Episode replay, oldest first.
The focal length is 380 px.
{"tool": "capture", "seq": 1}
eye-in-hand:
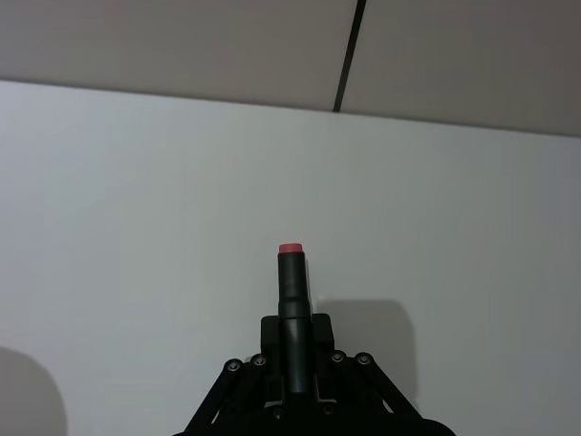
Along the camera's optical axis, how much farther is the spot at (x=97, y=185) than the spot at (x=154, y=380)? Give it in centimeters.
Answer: 5
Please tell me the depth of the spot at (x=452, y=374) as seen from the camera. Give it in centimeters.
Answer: 19
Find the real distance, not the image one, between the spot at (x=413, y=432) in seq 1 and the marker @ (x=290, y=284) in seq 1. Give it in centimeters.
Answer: 8
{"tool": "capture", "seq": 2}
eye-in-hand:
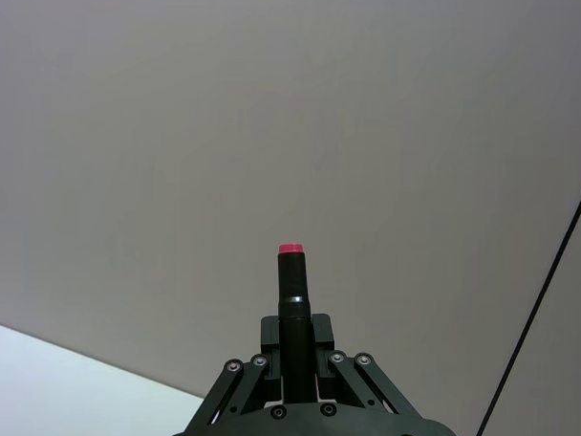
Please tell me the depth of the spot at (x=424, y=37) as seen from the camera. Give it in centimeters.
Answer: 28
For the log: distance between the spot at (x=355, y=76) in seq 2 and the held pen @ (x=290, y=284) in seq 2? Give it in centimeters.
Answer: 21
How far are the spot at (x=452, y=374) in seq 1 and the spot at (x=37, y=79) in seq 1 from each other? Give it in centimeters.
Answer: 32
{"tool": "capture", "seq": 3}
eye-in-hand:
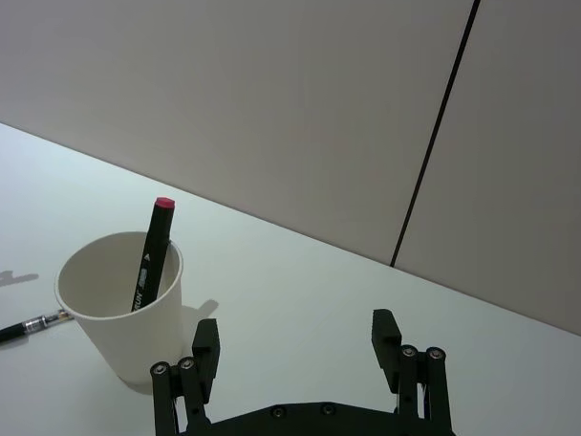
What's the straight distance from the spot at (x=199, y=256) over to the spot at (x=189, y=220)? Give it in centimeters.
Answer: 7
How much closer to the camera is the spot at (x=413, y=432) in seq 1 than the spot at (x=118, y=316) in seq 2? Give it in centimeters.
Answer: 33
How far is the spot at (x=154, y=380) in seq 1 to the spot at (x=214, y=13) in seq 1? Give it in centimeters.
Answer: 19
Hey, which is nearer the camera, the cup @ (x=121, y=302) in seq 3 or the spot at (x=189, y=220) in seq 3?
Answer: cup @ (x=121, y=302) in seq 3
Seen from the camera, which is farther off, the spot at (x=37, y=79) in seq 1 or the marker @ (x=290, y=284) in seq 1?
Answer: spot at (x=37, y=79) in seq 1
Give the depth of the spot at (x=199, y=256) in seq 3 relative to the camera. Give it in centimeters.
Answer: 45
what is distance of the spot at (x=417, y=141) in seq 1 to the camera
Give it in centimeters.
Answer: 25
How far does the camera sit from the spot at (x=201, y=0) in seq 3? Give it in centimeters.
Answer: 37
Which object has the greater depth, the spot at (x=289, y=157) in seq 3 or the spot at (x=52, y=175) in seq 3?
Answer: spot at (x=52, y=175) in seq 3
